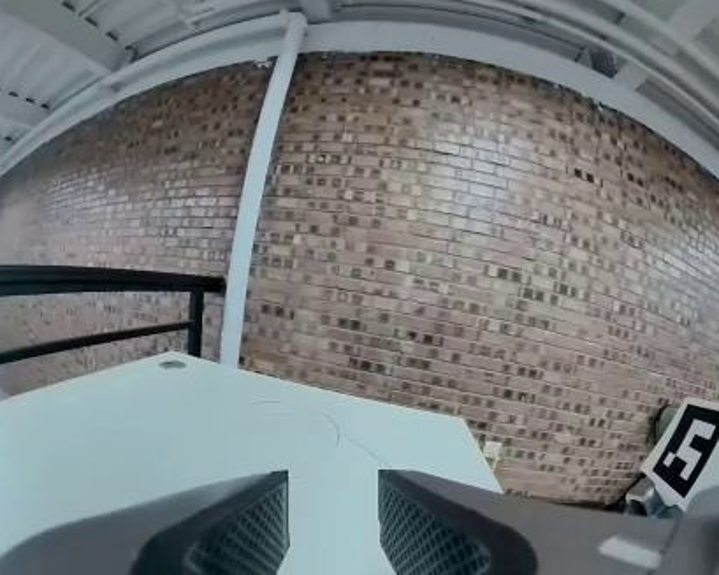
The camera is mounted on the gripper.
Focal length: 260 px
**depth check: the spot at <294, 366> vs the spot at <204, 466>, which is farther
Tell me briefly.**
the spot at <294, 366>

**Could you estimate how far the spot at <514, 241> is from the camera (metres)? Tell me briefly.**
About 1.180 metres from the camera.

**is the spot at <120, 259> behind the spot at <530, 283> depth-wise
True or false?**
True

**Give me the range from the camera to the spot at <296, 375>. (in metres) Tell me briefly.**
I'd estimate 1.261 metres.

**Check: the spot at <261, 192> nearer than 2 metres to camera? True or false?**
True

